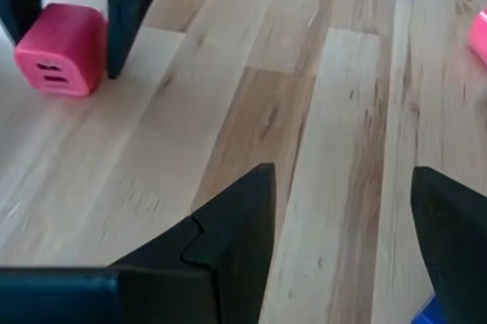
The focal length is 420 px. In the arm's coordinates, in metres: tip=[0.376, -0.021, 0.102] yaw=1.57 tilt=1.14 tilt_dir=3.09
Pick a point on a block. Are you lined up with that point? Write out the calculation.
Block: at (61, 46)
Where the gripper would land, going straight down: (307, 314)
Error right in the picture: about -0.129 m
Error up in the picture: about 0.109 m
Picture right, in the arm's axes = (cos(yaw), sin(yaw)) = (cos(1.57), sin(1.57)) = (0.001, 1.000)
Picture up, in the arm's axes = (-sin(yaw), cos(yaw)) = (-1.000, 0.001)
Move = error right * picture right + error up * picture up = -0.129 * (0.001, 1.000) + 0.109 * (-1.000, 0.001) = (-0.109, -0.129) m
Target = tip + move = (0.376, -0.021) + (-0.109, -0.129) = (0.267, -0.150) m
Distance to move = sqrt((-0.109)^2 + (-0.129)^2) = 0.169 m
Lined up (within 0.02 m)? 0.169 >= 0.02, so no
